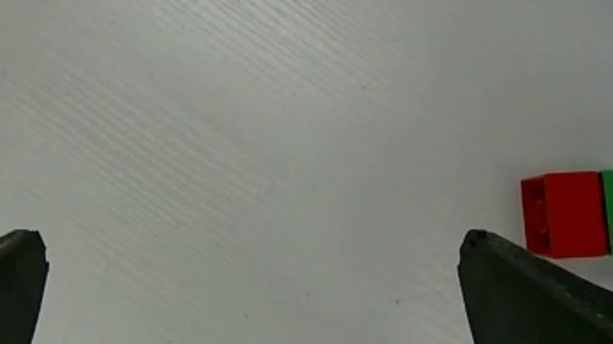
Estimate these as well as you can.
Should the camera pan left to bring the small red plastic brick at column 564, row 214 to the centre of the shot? no
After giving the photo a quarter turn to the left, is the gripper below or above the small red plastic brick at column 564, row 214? below
